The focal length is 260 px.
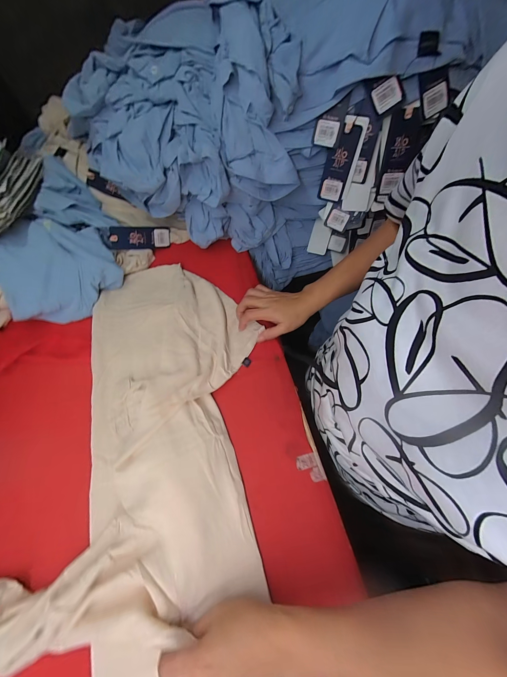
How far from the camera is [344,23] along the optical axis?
0.348 metres

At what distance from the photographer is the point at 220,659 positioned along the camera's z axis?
0.246m

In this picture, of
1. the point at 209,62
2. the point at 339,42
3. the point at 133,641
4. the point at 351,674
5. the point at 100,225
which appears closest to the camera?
the point at 351,674

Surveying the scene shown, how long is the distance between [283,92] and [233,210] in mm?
186

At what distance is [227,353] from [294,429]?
16.7cm

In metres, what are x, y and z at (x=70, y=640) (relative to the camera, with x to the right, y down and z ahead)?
(-0.198, 0.328, 0.284)

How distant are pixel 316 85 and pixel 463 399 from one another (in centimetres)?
46.2

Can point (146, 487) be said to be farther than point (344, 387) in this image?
Yes

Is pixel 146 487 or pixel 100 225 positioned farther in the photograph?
pixel 100 225

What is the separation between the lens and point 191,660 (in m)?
0.250

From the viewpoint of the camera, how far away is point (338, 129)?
0.414 meters

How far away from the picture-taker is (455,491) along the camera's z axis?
0.183 m

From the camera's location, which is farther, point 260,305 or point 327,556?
point 260,305

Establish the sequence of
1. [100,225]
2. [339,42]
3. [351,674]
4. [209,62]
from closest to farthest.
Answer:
[351,674] < [339,42] < [209,62] < [100,225]

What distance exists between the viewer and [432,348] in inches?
8.13

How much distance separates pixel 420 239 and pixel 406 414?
5.77 inches

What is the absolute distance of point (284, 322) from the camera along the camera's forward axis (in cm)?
46.0

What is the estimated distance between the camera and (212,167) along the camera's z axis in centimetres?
41.5

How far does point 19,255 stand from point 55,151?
26.1cm

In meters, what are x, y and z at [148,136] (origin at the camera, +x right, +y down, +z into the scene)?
(-0.167, -0.322, 0.417)

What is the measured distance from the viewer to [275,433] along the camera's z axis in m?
0.414

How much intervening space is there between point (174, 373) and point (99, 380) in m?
0.123

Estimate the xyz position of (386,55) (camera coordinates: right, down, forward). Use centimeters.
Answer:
(17.2, -36.5, 33.9)
